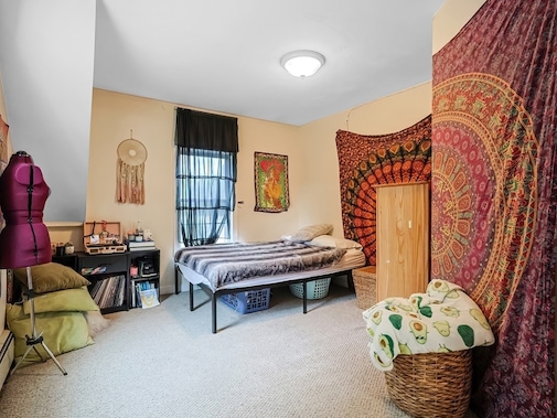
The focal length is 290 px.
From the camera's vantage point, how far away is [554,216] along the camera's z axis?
1.27 metres

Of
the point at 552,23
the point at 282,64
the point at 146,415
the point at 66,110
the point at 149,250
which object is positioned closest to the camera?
the point at 552,23

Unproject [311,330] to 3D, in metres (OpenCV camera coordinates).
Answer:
(0.31, 1.17, 2.77)

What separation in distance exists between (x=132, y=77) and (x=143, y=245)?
1.92 meters

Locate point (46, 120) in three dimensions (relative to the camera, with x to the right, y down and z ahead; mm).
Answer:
(-2015, -766, 2365)

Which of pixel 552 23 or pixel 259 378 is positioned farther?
pixel 259 378

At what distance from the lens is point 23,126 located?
233 cm

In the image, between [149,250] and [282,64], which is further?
[149,250]

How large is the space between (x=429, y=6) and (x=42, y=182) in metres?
3.01

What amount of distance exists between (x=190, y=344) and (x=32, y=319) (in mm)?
1165

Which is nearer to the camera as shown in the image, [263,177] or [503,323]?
[503,323]

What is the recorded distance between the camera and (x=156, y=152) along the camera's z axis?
377 centimetres

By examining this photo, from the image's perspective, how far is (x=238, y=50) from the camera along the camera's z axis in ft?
8.39

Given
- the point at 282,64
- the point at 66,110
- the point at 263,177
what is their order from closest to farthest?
the point at 66,110 → the point at 282,64 → the point at 263,177

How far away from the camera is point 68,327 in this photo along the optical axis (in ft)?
7.48

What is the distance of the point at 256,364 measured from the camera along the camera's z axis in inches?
84.2

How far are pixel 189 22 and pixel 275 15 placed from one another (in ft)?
2.16

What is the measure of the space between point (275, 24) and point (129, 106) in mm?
2332

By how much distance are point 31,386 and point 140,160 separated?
2.60 meters

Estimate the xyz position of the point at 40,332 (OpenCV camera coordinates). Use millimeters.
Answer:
(-1866, 965, 2135)

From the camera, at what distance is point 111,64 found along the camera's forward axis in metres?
2.76

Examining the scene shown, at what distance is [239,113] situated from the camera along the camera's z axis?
14.2 feet

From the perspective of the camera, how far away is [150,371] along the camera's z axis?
6.58ft
